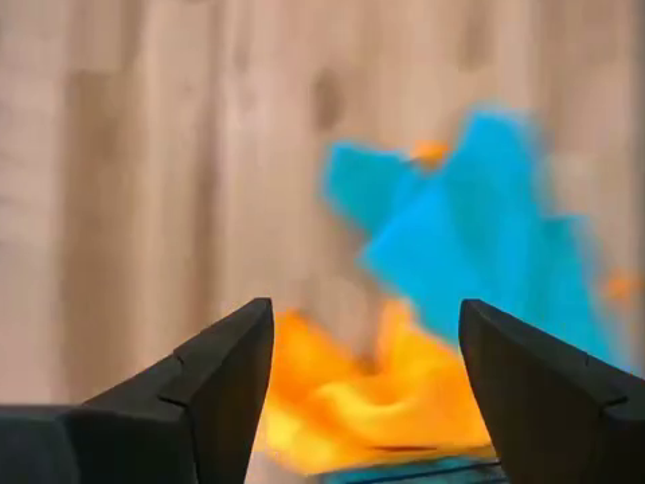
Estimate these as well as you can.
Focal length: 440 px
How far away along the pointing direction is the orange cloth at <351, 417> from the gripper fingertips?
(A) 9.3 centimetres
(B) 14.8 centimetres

A

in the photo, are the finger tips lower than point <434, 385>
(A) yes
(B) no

B

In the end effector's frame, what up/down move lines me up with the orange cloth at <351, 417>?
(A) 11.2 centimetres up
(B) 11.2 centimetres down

B

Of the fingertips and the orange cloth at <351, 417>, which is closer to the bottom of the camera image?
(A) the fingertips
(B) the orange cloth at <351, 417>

B

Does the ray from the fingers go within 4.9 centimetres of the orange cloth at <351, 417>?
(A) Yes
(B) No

B

